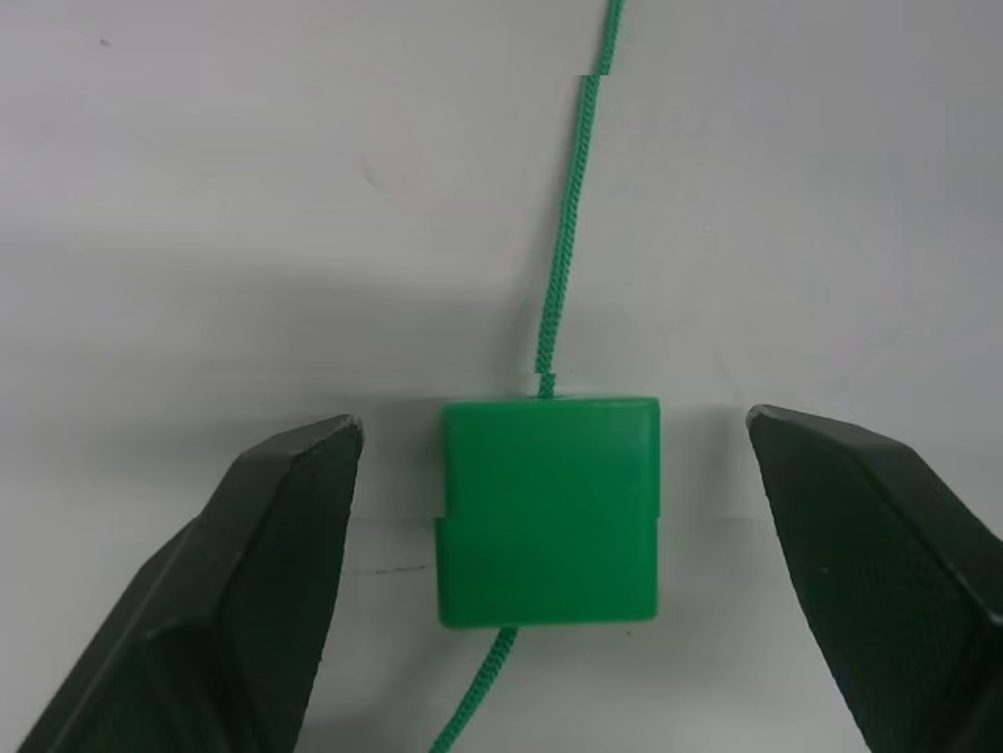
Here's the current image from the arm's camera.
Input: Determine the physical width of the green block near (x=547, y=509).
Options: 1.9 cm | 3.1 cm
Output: 3.1 cm
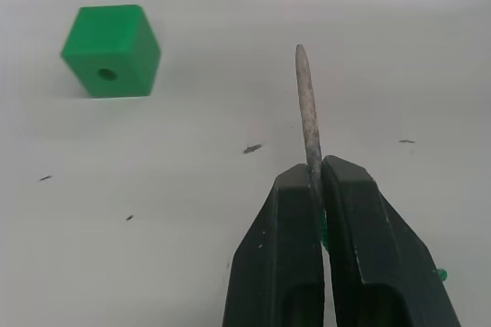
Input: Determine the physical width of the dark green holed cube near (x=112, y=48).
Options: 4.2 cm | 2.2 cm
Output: 4.2 cm
